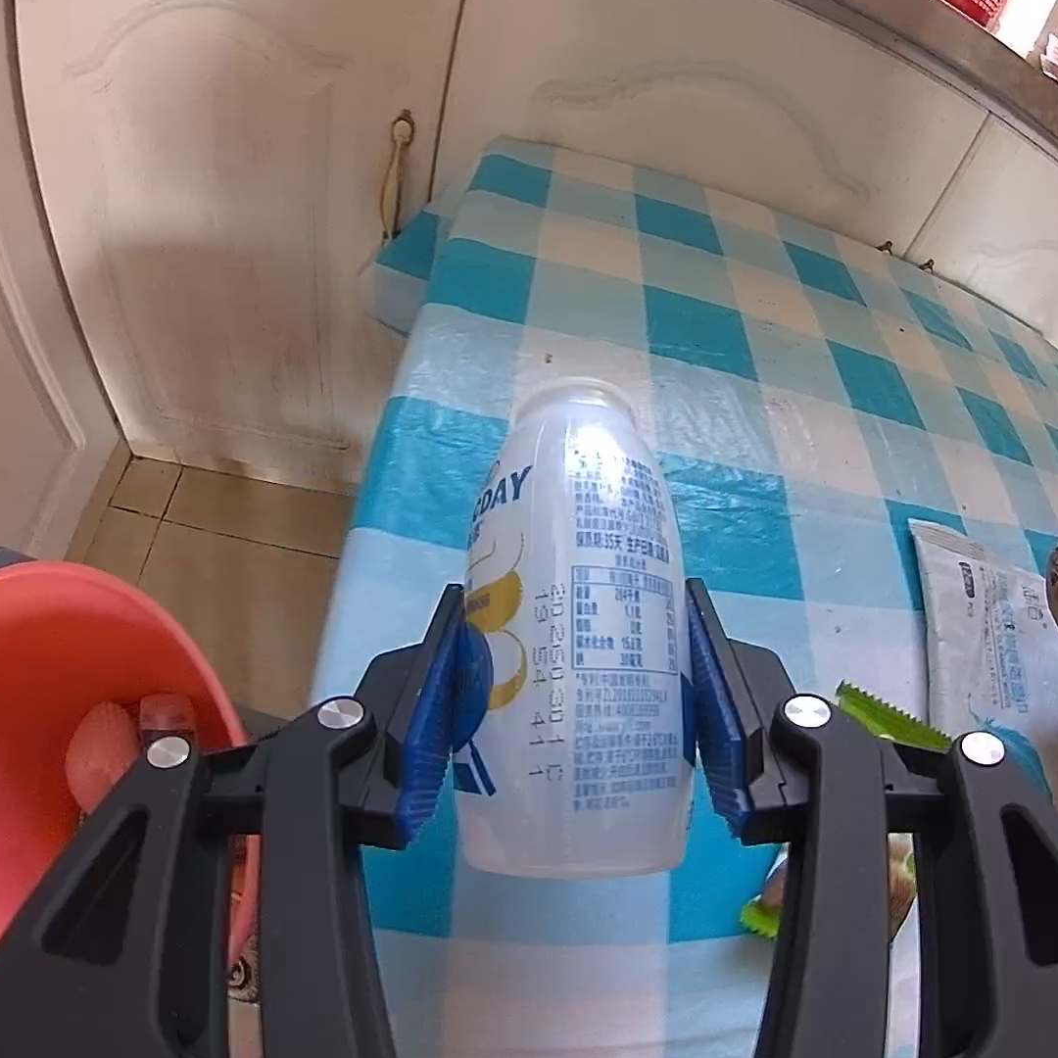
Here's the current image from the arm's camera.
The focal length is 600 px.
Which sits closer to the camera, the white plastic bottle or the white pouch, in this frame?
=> white plastic bottle
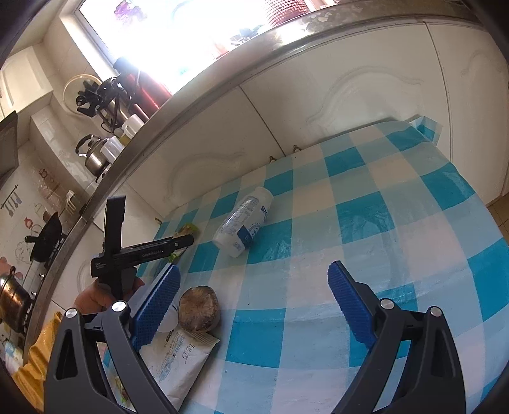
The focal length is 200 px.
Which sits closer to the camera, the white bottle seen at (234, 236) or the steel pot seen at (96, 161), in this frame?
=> white bottle
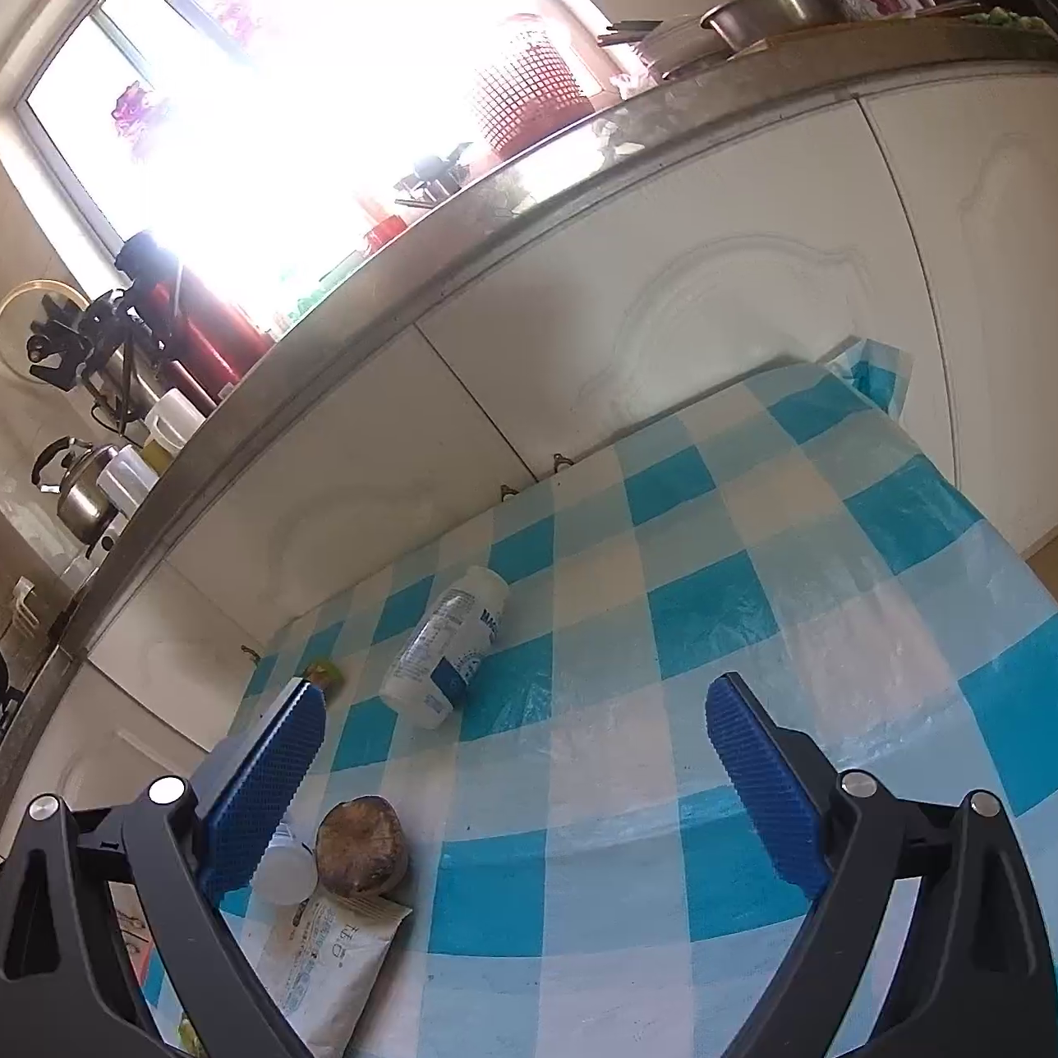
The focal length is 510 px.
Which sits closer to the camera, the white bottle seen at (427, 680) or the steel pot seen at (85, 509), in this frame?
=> white bottle
